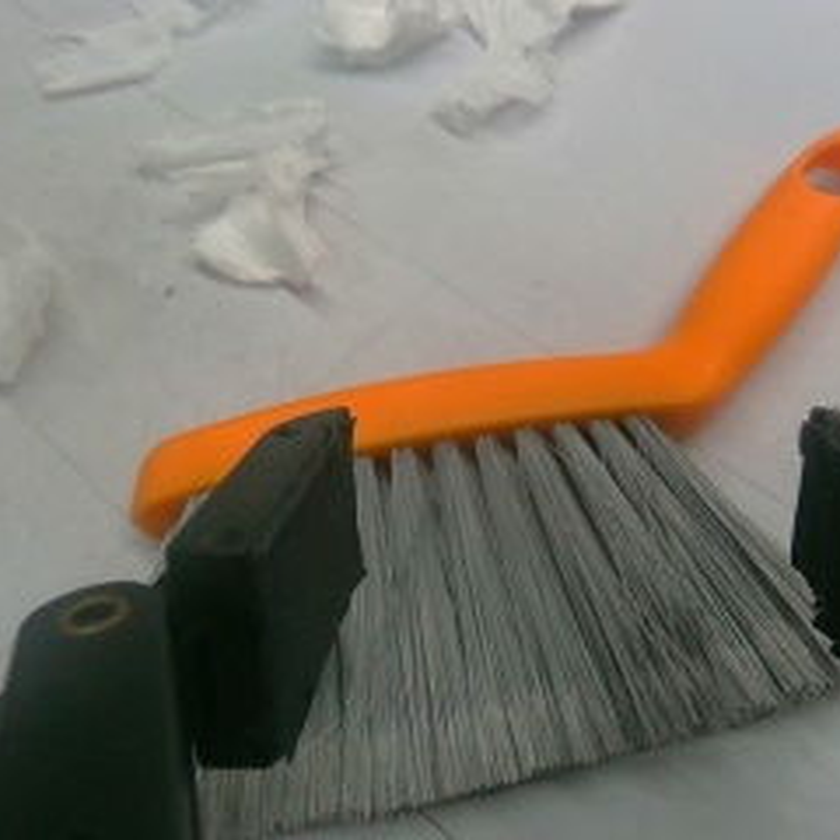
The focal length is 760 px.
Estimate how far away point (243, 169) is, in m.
0.21
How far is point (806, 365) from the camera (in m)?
0.18
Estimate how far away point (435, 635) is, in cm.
12.8
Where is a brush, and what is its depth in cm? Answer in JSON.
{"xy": [575, 628], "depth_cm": 12.6}
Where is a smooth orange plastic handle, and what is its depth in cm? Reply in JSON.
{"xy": [666, 379], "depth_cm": 16.3}
